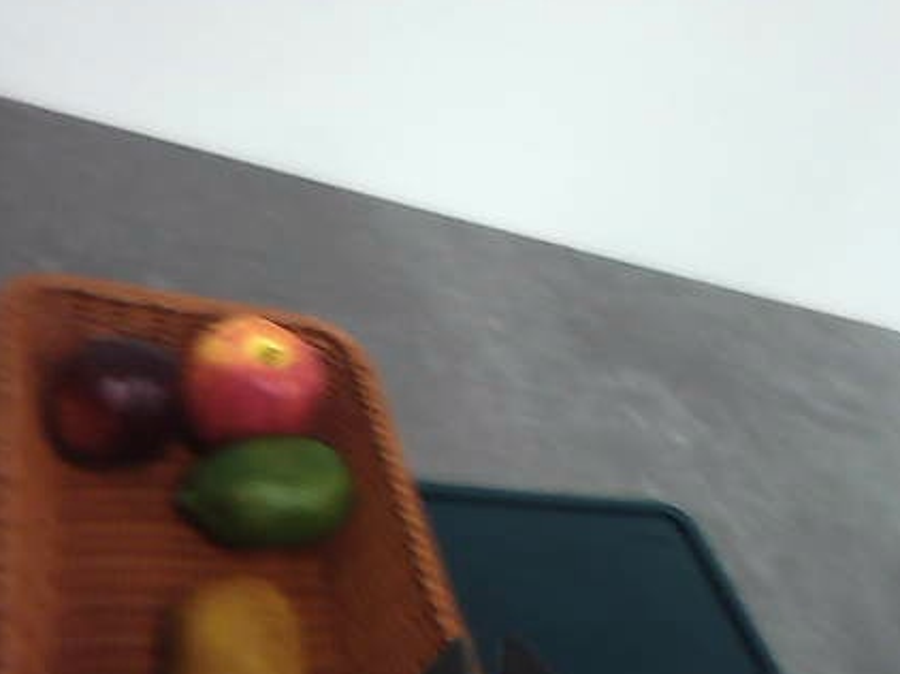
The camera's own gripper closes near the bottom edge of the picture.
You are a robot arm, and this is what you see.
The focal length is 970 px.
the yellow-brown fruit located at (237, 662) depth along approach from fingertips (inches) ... 9
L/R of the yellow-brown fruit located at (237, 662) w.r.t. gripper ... left
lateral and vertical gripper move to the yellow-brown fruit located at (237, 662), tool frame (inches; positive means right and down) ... [-4, 6]
